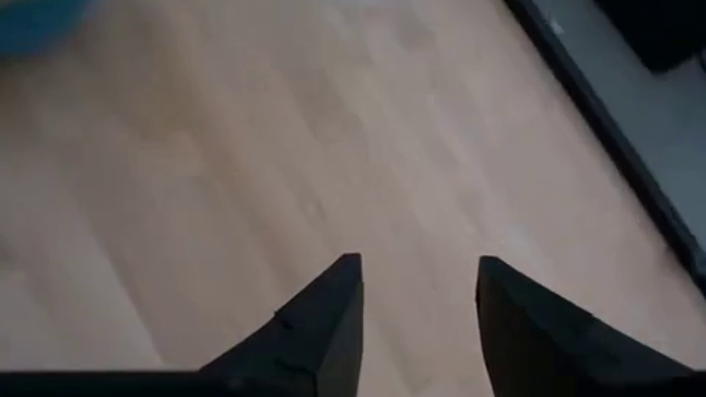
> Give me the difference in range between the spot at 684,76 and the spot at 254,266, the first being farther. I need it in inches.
66.7
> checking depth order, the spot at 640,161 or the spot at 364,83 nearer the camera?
spot at 364,83
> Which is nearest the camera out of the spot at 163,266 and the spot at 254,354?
spot at 254,354
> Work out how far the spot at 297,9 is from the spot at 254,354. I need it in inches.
16.6
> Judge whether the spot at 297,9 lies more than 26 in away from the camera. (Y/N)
N
